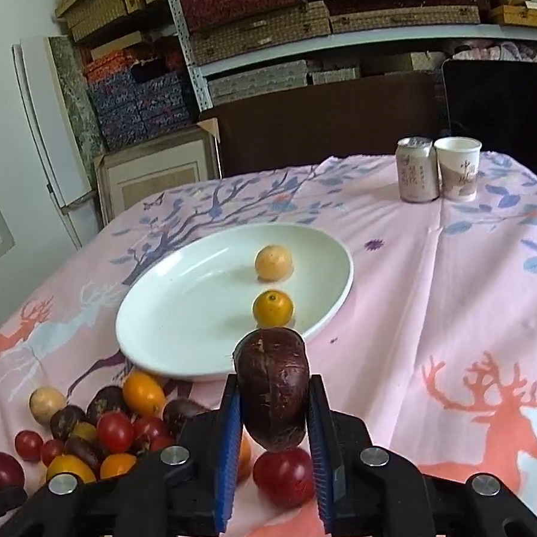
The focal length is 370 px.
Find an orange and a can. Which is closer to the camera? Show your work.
Orange: pixel (271, 307), depth ≈ 32.6 cm
Can: pixel (415, 153), depth ≈ 48.2 cm
Depths: 32.6 < 48.2
Answer: orange
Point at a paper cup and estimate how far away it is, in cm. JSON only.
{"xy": [458, 155], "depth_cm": 44.8}
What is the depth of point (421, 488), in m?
0.06
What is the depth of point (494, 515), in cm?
5.2
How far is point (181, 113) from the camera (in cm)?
142.9
